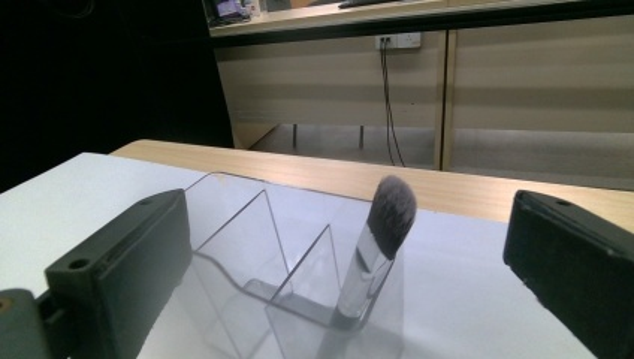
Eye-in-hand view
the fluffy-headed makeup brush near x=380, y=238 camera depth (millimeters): 108
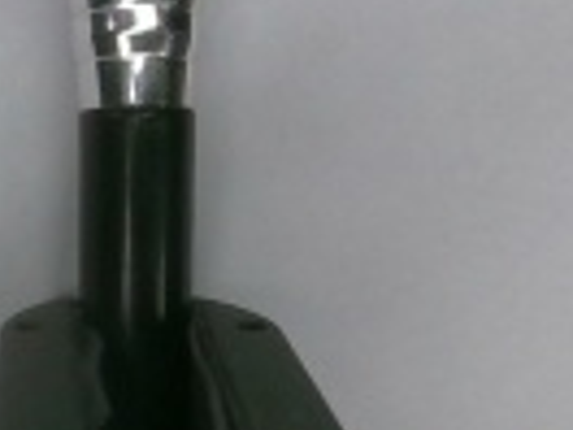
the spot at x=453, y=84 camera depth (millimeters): 125
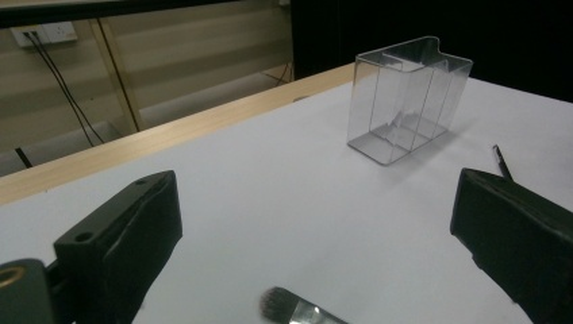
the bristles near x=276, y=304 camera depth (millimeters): 182
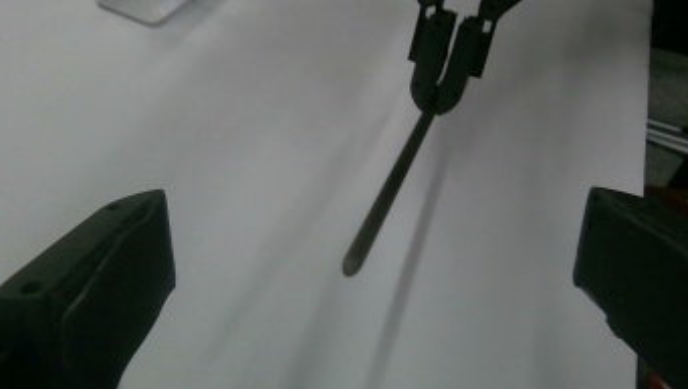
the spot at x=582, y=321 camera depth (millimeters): 194
